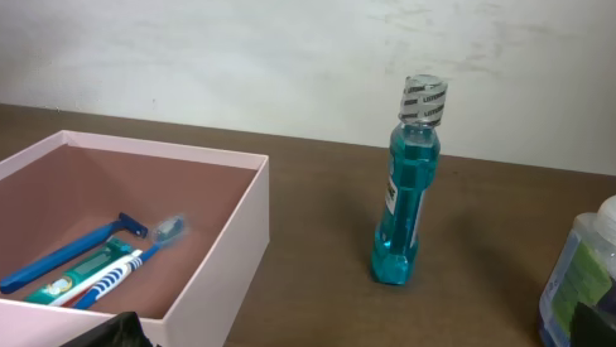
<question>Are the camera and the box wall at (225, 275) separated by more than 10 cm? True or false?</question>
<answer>true</answer>
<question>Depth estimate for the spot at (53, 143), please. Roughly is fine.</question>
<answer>38 cm</answer>
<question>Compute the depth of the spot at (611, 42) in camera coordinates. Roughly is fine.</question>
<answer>50 cm</answer>
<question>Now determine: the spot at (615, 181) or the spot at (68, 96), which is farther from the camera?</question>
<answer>the spot at (68, 96)</answer>
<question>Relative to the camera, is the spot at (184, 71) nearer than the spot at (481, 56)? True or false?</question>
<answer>false</answer>
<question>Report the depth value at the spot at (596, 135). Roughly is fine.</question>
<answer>56 cm</answer>
